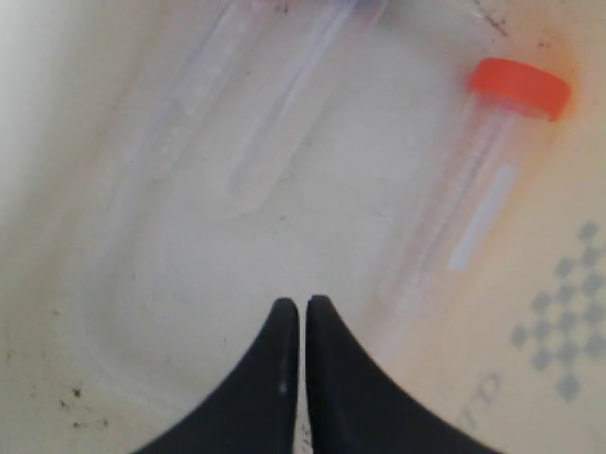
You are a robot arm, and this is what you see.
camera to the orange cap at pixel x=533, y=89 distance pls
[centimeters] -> 18.8 cm.
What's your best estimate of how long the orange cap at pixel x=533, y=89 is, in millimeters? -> 40 mm.
